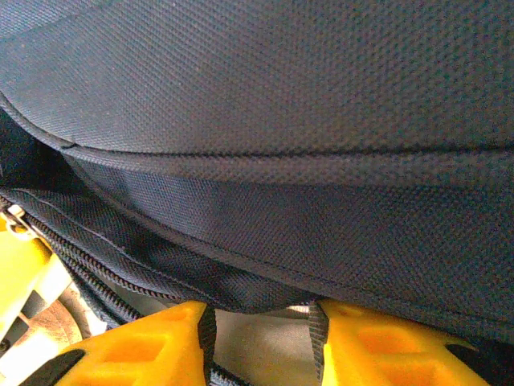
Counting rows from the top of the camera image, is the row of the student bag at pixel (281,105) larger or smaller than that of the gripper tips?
smaller
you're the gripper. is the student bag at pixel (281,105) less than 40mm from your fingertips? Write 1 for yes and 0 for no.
0
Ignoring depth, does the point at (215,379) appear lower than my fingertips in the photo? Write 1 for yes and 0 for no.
1
